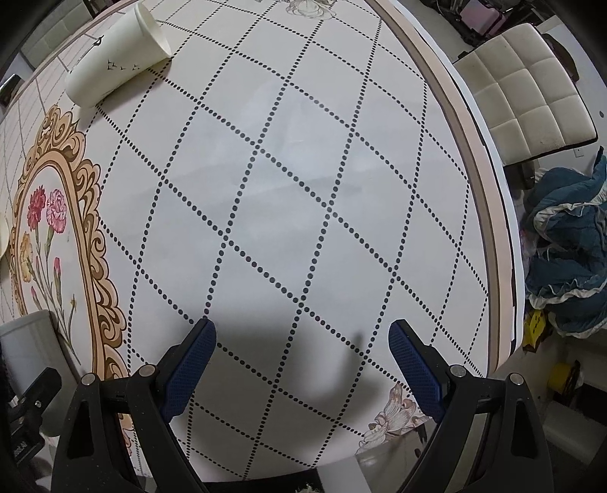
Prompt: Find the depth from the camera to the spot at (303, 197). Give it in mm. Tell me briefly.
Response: Looks like 148 millimetres.

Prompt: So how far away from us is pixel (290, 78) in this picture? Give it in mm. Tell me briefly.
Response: 143 millimetres, roughly.

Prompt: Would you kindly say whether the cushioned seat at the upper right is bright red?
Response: No, the cushioned seat is a pale cream colour.

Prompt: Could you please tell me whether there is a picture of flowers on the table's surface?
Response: Yes, there are flowers pictured inside an ornate frame design on the table's surface.

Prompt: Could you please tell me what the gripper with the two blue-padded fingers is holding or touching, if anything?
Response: It isn't holding anything.

